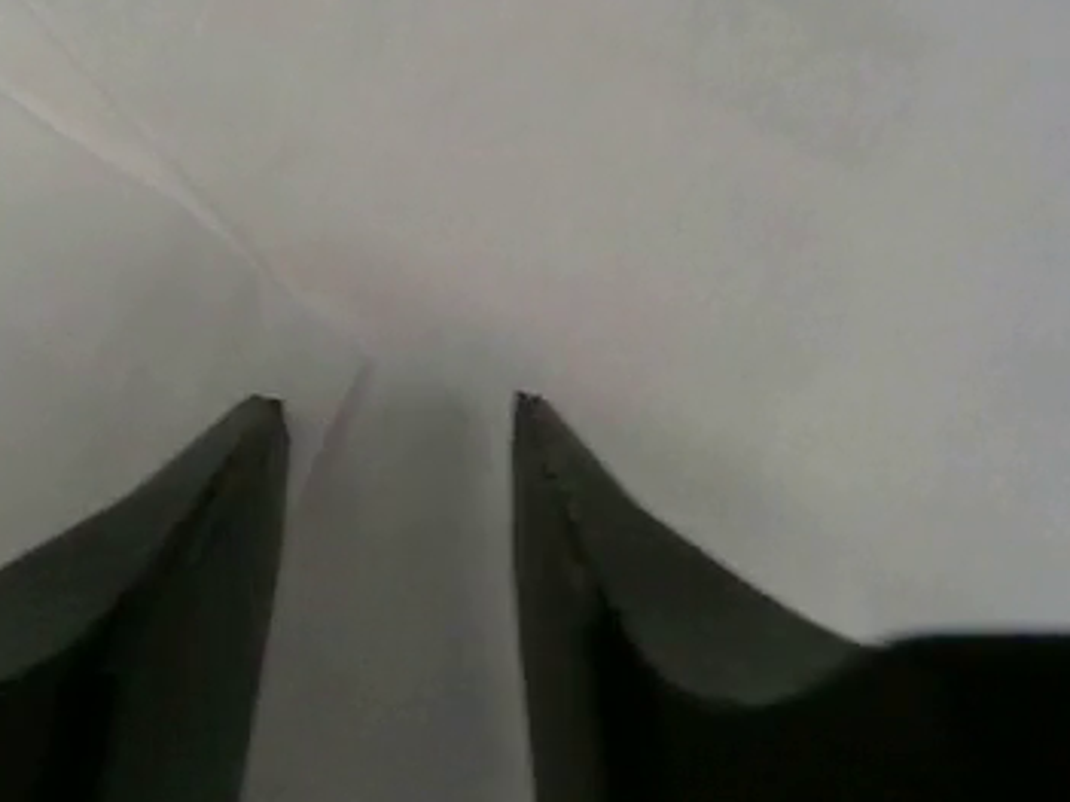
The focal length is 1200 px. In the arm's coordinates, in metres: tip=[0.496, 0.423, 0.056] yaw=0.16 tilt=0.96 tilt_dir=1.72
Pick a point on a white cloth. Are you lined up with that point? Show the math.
White cloth: pixel (794, 4)
Where the gripper would land if it went straight down: (398, 421)
Gap right in the picture ≈ 0.059 m
Gap up in the picture ≈ 0.064 m
Picture right, in the arm's axes = (cos(yaw), sin(yaw)) = (cos(0.16), sin(0.16)) = (0.987, 0.159)
Picture up, in the arm's axes = (-sin(yaw), cos(yaw)) = (-0.159, 0.987)
Move = gap right × picture right + gap up × picture up = 0.059 × (0.987, 0.159) + 0.064 × (-0.159, 0.987) = (0.048, 0.073) m
Goal = tip + move = (0.496, 0.423) + (0.048, 0.073) = (0.544, 0.496) m
Distance to move = √(0.048² + 0.073²) = 0.087 m
Lined up (within 0.02 m)? 0.087 ≥ 0.02, so no
